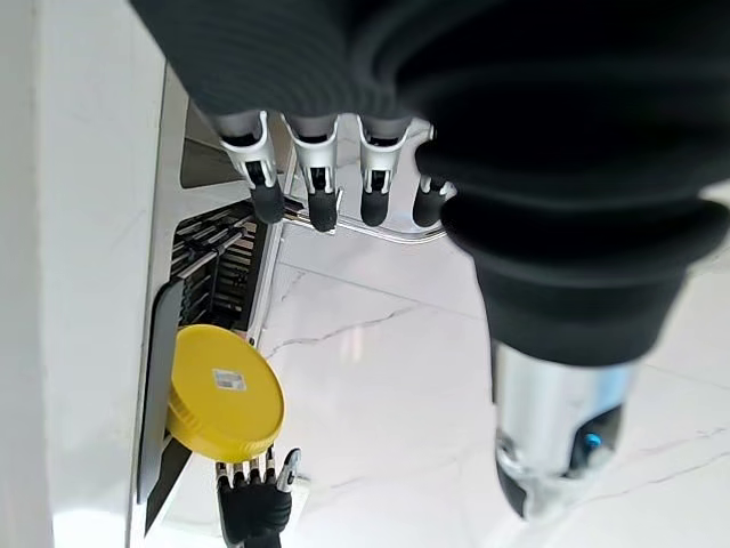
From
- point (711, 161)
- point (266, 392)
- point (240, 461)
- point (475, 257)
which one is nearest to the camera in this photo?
point (711, 161)

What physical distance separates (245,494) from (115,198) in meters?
0.367

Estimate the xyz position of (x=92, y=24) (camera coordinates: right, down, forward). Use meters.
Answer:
(-0.095, -0.091, 0.119)

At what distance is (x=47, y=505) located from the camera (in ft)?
0.598

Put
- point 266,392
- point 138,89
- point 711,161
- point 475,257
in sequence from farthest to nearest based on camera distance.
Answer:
point 266,392 > point 138,89 > point 475,257 > point 711,161

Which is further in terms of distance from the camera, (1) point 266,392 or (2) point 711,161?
(1) point 266,392

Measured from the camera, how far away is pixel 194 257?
1.076 feet

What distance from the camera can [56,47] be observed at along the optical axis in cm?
11.3

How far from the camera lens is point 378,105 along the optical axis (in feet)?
0.218

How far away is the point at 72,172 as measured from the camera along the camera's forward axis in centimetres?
13.4

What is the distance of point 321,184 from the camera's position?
0.153 m

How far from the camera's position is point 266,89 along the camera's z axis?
0.223 feet

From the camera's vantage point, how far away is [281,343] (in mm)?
786

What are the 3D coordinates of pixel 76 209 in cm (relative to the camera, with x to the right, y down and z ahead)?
(-11.7, -3.3, 14.1)

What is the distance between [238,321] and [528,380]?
22.65 inches

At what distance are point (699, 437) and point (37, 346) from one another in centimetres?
120.7

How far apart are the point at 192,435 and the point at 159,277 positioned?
0.696 ft

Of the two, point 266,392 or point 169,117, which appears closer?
point 169,117

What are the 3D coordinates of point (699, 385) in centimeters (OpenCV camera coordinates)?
(73.9, 20.6, 79.2)

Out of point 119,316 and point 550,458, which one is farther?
point 119,316

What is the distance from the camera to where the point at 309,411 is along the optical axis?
0.856 metres

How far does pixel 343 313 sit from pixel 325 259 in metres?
0.125

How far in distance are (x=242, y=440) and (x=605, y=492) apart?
96.6cm
